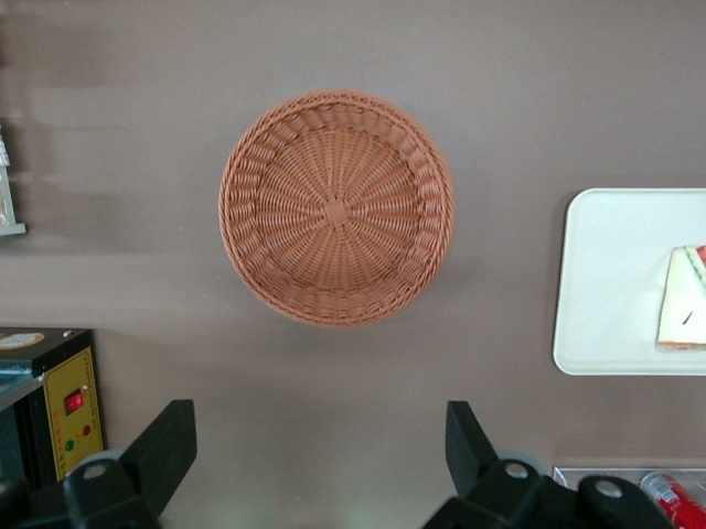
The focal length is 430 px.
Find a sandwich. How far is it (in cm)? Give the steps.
Position in the image: (683, 314)
Edges: (681, 247), (681, 346)
Apparent size = 346 - 247 = 99 px
Physical size ≈ 14.4 cm
Distance = focal length × physical size / apparent size = 430 × 14.4 / 99 = 62.5 cm
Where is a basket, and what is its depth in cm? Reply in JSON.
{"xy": [337, 208], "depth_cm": 57.2}
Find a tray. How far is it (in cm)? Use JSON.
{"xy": [601, 281], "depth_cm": 59.5}
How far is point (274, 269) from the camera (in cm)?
58.0
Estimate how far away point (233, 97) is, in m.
0.56
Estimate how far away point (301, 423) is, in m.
0.65
